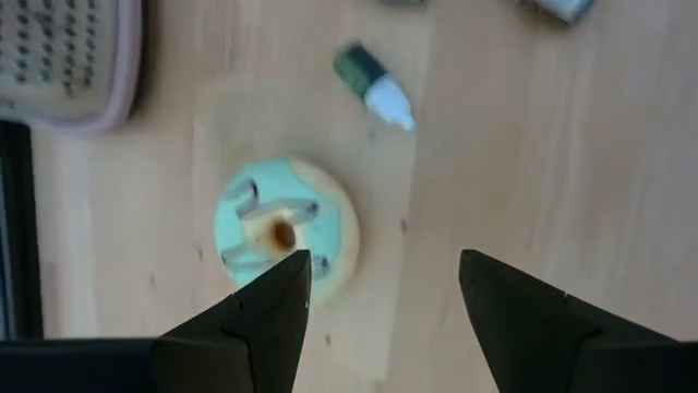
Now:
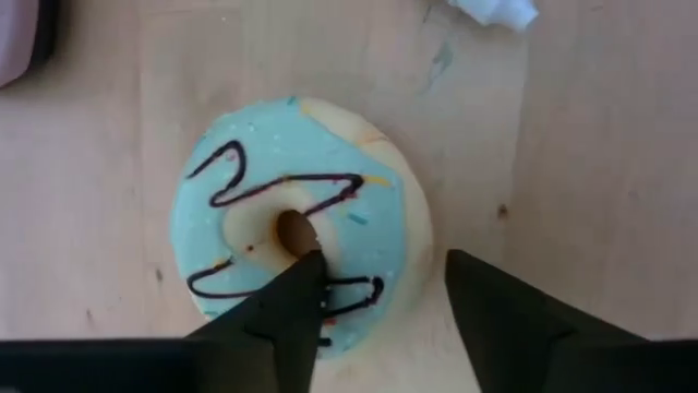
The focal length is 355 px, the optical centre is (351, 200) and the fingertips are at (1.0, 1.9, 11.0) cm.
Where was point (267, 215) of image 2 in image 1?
[269, 224]
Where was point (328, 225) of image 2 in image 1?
[301, 230]
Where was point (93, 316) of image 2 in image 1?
[154, 277]
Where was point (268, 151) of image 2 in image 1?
[270, 188]
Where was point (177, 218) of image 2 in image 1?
[217, 221]
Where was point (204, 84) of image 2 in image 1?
[236, 137]
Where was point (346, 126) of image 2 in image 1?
[313, 178]
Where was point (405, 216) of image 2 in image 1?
[340, 227]
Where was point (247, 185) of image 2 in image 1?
[259, 207]
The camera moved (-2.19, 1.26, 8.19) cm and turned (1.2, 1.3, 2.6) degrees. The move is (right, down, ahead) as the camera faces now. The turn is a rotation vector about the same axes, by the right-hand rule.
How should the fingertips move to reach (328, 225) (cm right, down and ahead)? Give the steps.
In image 1: (301, 230)
Lens distortion: small
Without the rotation = (301, 230) rotated by (-1.2, -1.3, -2.6) degrees = (294, 240)
Disparity in x = 294 − 328 = -34 px
Pixels from centre = 294 − 351 = -57 px
Depth = (focal length × move right − pixels from centre × move ahead) ÷ disparity = (355 × (-2.19) − (-57) × 8.19) ÷ (-34) = (-777.45 − (-466.83)) ÷ (-34) = -310.62 ÷ (-34) = 9.1 cm
Right of the camera = (x − centre x) × depth ÷ focal length = (328 − 351) × 9.1 ÷ 355 = -0.6 cm
Down from the camera = (y − centre y) × depth ÷ focal length = (225 − 200) × 9.1 ÷ 355 = 0.6 cm
From the fingertips = (right, down, depth) − fingertips = (-0.6, 0.6, 9.1) − (1.0, 1.9, 11.0) = (-1.6, -1.3, -1.9) cm
If I closed now, would that point be between the fingertips? no
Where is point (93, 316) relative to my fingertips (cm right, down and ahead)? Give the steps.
In image 1: (154, 277)
Lens distortion: small
Without the rotation = (154, 277) rotated by (-1.2, -1.3, -2.6) degrees = (146, 295)
Disparity in x = 146 − 93 = 53 px
Pixels from centre = 146 − 351 = -205 px
Depth = (focal length × move right − pixels from centre × move ahead) ÷ disparity = (355 × (-2.19) − (-205) × 8.19) ÷ 53 = (-777.45 − (-1678.95)) ÷ 53 = 901.5 ÷ 53 = 17.0 cm
Right of the camera ≈ -12.6 cm
Down from the camera ≈ 5.6 cm
From the fingertips = (right, down, depth) − fingertips = (-12.6, 5.6, 17.0) − (1.0, 1.9, 11.0) = (-13.6, 3.7, 6.0) cm
If I closed now, would that point be between the fingertips? no
